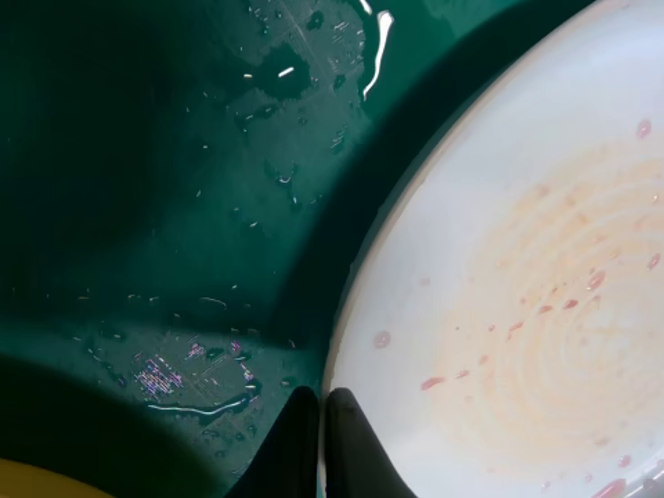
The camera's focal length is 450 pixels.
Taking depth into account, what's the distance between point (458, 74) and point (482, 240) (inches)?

~1.5 in

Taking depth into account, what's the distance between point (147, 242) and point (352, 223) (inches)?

~1.7 in

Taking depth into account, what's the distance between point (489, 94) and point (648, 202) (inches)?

~2.3 in

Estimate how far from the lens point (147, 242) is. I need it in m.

~0.090 m

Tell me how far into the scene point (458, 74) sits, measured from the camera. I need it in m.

~0.098 m

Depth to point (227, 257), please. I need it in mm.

~96 mm

